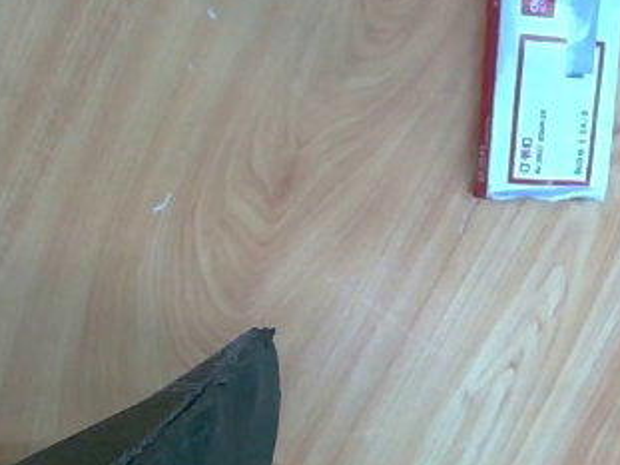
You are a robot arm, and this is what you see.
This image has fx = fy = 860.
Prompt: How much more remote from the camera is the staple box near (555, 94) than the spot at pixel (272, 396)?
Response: 0.098 metres

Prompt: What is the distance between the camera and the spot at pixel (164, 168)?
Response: 0.244 metres

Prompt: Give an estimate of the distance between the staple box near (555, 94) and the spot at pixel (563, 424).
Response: 0.110 metres

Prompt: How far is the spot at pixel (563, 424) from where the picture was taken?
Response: 0.276 metres

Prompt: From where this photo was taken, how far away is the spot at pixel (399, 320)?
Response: 0.262 metres

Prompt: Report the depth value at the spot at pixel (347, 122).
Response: 0.248 metres

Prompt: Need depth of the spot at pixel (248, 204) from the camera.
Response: 0.249 metres

